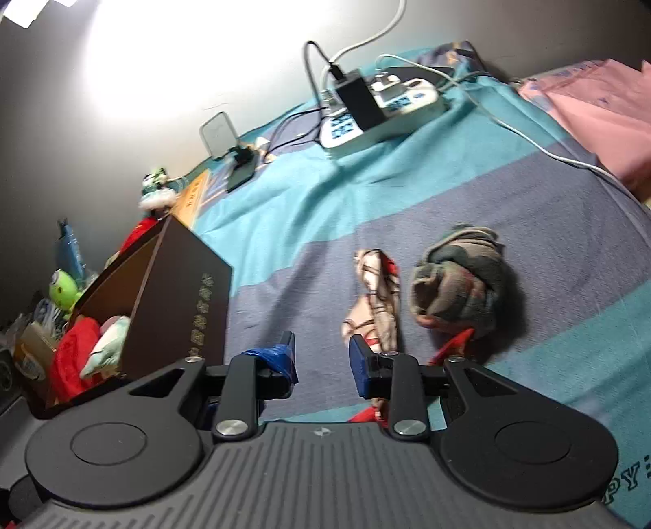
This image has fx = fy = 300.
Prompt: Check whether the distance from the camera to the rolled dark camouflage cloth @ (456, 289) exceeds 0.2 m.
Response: no

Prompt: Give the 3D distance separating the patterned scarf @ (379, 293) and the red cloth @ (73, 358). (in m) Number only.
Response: 0.439

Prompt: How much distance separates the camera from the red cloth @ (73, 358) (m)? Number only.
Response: 0.320

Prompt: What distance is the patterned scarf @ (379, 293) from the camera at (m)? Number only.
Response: 0.220

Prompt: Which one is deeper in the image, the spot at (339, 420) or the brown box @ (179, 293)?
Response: brown box @ (179, 293)

